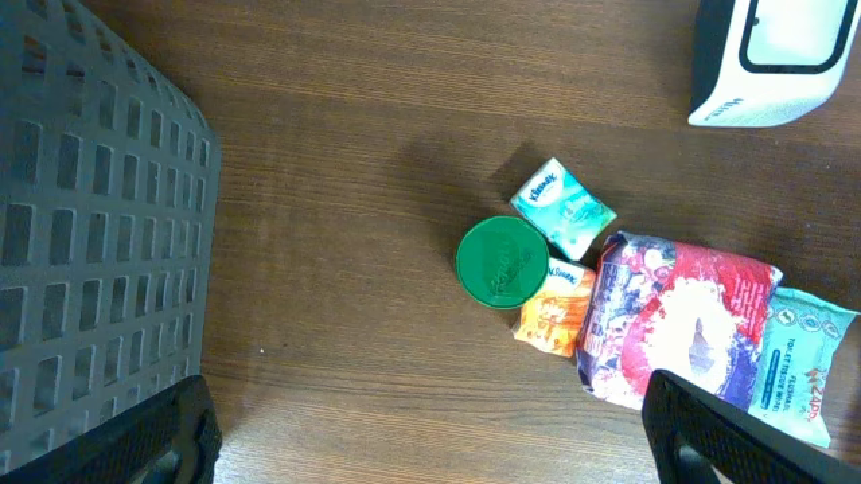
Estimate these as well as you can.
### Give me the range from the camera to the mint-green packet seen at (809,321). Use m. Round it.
About 0.34 metres.

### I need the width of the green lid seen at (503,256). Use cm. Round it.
Maybe 6 centimetres.

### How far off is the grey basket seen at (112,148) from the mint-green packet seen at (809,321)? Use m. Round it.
About 0.51 metres.

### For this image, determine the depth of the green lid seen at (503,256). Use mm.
310 millimetres or so.

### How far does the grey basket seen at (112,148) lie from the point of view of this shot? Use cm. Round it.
25 centimetres.

